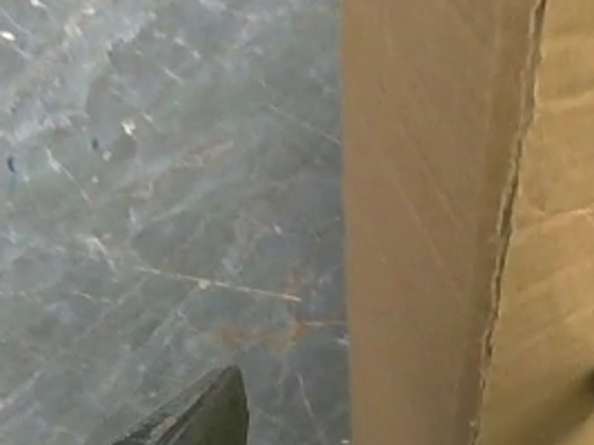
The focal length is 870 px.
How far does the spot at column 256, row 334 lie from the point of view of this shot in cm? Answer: About 32.0 centimeters.
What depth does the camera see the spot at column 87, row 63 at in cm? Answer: About 38.1 centimeters.
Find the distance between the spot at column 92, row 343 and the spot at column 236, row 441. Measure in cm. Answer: About 18.5 centimeters.
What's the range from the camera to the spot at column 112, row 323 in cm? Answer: About 32.0 centimeters.
